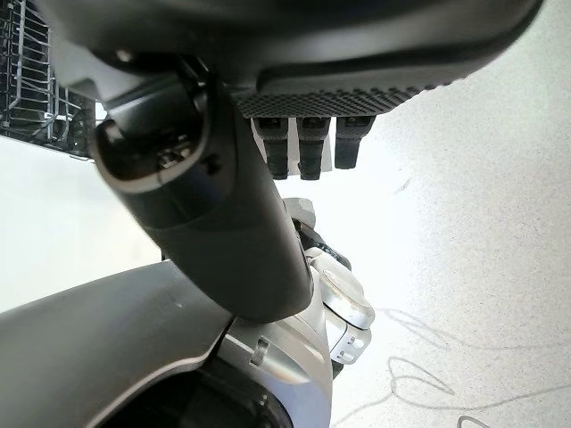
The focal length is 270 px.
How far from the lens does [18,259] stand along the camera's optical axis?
360mm

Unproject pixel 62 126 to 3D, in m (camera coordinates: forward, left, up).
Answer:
(0.511, 0.424, 0.184)

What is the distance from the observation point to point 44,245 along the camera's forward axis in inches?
15.70

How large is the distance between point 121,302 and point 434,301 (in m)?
0.791

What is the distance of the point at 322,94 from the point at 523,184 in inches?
35.05

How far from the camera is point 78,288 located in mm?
85

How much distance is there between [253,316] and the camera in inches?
4.43

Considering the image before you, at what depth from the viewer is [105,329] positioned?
0.072m

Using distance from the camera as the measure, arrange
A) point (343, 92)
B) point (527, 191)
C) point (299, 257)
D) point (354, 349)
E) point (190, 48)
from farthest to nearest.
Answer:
1. point (527, 191)
2. point (354, 349)
3. point (299, 257)
4. point (343, 92)
5. point (190, 48)

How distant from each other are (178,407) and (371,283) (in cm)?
71.4

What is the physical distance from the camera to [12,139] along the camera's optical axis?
14.81 inches

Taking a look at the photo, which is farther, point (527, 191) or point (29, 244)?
point (527, 191)

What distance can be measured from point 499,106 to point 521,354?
652 millimetres

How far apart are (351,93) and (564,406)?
3.411 feet

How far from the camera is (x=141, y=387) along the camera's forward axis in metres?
0.066

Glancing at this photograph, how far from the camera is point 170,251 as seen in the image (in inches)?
2.83

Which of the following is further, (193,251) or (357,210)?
(357,210)

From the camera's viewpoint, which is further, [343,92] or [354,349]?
[354,349]

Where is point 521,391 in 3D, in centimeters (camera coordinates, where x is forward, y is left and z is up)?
(68.0, -59.8, -42.9)

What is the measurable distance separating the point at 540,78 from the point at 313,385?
1.010 metres

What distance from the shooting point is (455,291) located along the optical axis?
0.710 meters

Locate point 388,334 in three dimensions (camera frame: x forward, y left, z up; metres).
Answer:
(0.722, -0.274, -0.297)

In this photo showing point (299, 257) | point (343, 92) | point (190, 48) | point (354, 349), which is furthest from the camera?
point (354, 349)
